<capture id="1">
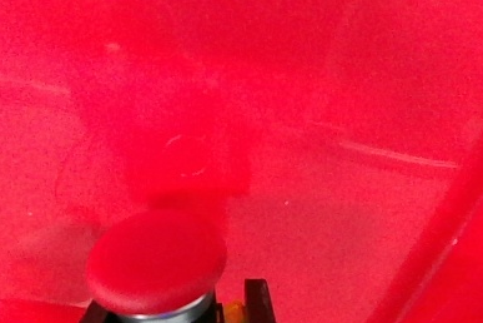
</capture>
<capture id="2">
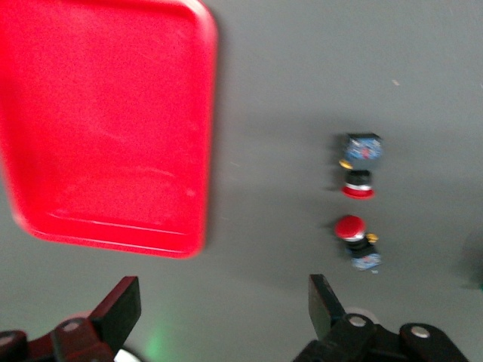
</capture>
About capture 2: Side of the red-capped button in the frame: right.
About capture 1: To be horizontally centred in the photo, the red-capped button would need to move right.
